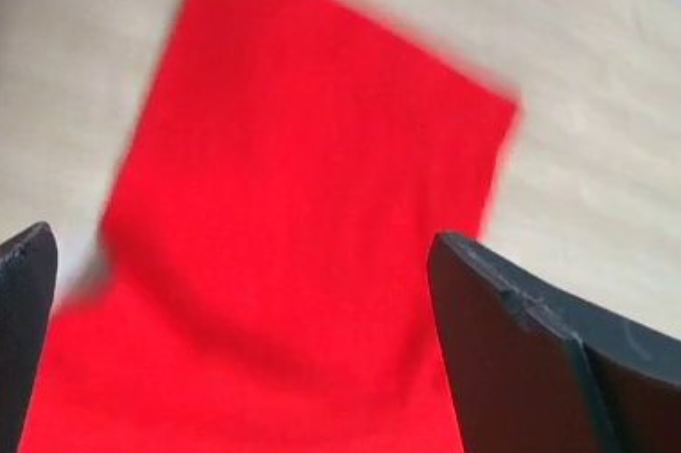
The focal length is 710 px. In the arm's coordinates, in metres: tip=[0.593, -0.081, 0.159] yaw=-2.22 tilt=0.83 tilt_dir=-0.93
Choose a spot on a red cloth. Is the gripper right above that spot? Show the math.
Red cloth: at (239, 421)
Spot straight below the gripper: (150, 173)
Error right in the picture ≈ 0.038 m
Error up in the picture ≈ -0.109 m
Picture right, in the arm's axes = (cos(yaw), sin(yaw)) = (cos(-2.22), sin(-2.22)) = (-0.605, -0.797)
Picture up, in the arm's axes = (-sin(yaw), cos(yaw)) = (0.797, -0.605)
Move = error right × picture right + error up × picture up = 0.038 × (-0.605, -0.797) + (-0.109) × (0.797, -0.605) = (-0.110, 0.036) m
New position = tip + move = (0.593, -0.081) + (-0.110, 0.036) = (0.483, -0.045) m
Length of the move = √((-0.110)² + 0.036²) = 0.116 m
Lined up (within 0.02 m)? 0.116 ≥ 0.02, so no
